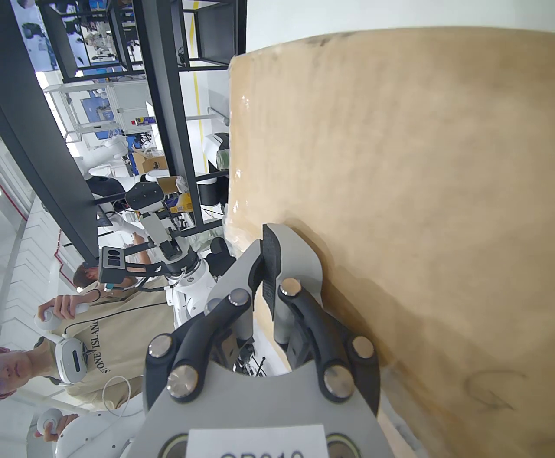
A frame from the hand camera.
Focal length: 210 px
1. How much distance separates the camera from pixel <247, 144>? Use mm. No need to be exact. Leave out the unit.
124
2. How much distance separates the camera from pixel <334, 353>? Use mm. No need to be exact. Leave out the unit.
63
3. How much distance separates the camera from pixel <116, 269>? Use mm. No need to be exact. Leave out the unit.
318
4. How much distance separates the camera from pixel <343, 233>? Use mm. No need to be exact. Leave out the unit.
84
